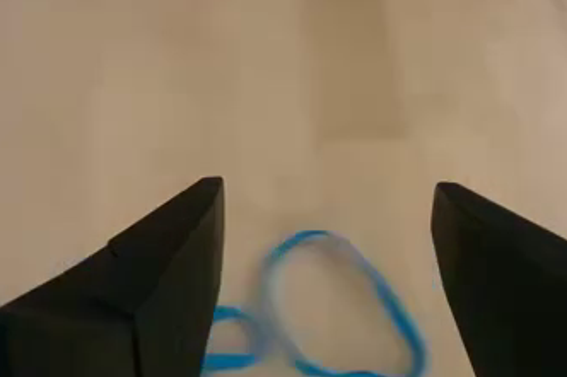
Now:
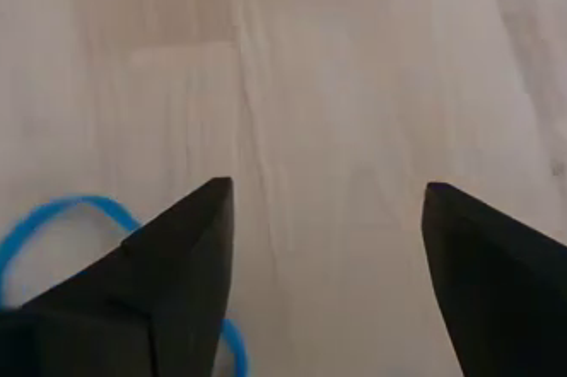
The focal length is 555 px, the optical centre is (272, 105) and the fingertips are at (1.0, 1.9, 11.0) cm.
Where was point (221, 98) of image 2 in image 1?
[403, 176]
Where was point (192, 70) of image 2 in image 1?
[383, 156]
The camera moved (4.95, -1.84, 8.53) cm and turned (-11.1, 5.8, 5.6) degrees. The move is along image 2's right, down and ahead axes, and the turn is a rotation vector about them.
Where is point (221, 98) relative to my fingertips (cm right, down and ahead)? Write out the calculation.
Match in image 1: (403, 176)
Lens distortion: small
Without the rotation = (403, 176) rotated by (11.1, -5.8, -5.6) degrees = (345, 58)
Parallax in x = 345 − 221 = 124 px
Pixels from centre = 345 − 272 = 73 px
Depth = (focal length × move right − pixels from centre × move ahead) / parallax = (555 × 4.95 − 73 × 8.53) / 124 = (2747.25 − 622.69) / 124 = 2124.56 / 124 = 17.1 cm
Right of the camera = (x − centre x) × depth / focal length = (221 − 272) × 17.1 / 555 = -1.6 cm
Down from the camera = (y − centre y) × depth / focal length = (98 − 105) × 17.1 / 555 = -0.2 cm
From the fingertips = (right, down, depth) − fingertips = (-1.6, -0.2, 17.1) − (1.0, 1.9, 11.0) = (-2.6, -2.1, 6.1) cm
Is that point where the fingertips would close? no
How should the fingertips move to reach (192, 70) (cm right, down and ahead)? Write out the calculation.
Match in image 1: (383, 156)
Lens distortion: small
Without the rotation = (383, 156) rotated by (11.1, -5.8, -5.6) degrees = (325, 40)
Parallax in x = 325 − 192 = 133 px
Pixels from centre = 325 − 272 = 53 px
Depth = (focal length × move right − pixels from centre × move ahead) / parallax = (555 × 4.95 − 53 × 8.53) / 133 = (2747.25 − 452.09) / 133 = 2295.16 / 133 = 17.3 cm
Right of the camera = (x − centre x) × depth / focal length = (192 − 272) × 17.3 / 555 = -2.5 cm
Down from the camera = (y − centre y) × depth / focal length = (70 − 105) × 17.3 / 555 = -1.1 cm
From the fingertips = (right, down, depth) − fingertips = (-2.5, -1.1, 17.3) − (1.0, 1.9, 11.0) = (-3.5, -3.0, 6.3) cm
Is that point where the fingertips would close? no
